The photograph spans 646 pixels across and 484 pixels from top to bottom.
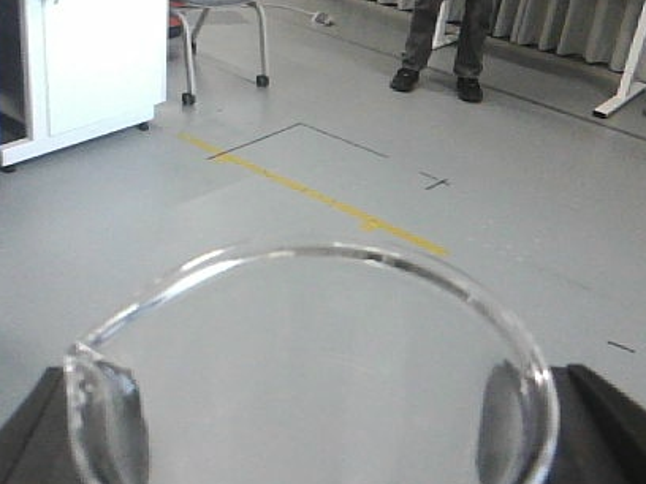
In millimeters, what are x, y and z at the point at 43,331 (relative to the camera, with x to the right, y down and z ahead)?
(-644, 206, 1812)

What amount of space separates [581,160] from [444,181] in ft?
2.288

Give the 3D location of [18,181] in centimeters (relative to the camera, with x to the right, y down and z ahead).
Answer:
(-94.8, -19.0, 242.7)

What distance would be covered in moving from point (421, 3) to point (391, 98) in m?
0.438

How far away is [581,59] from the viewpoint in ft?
14.379

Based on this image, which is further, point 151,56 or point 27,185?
point 151,56

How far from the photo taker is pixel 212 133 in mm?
2926

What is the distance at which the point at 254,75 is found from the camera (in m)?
3.568

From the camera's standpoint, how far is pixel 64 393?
0.101 m

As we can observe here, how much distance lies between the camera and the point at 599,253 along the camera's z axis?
248.9cm

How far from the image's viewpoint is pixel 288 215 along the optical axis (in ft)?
8.001

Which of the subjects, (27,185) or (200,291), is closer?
(200,291)

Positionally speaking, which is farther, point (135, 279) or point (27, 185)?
point (27, 185)

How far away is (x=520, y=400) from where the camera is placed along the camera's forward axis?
104 millimetres

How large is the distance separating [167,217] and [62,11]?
0.705m

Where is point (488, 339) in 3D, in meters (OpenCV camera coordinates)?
(0.024, 0.014, 0.113)

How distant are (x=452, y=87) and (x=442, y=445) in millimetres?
3780

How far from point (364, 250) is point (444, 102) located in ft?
11.637

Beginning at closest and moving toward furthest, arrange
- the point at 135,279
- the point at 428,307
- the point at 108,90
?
the point at 428,307
the point at 135,279
the point at 108,90

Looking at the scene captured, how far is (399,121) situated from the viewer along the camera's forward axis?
3280 millimetres

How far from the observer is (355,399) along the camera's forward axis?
0.406 feet

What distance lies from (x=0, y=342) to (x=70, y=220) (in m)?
0.567

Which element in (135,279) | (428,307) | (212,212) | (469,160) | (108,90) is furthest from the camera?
(469,160)
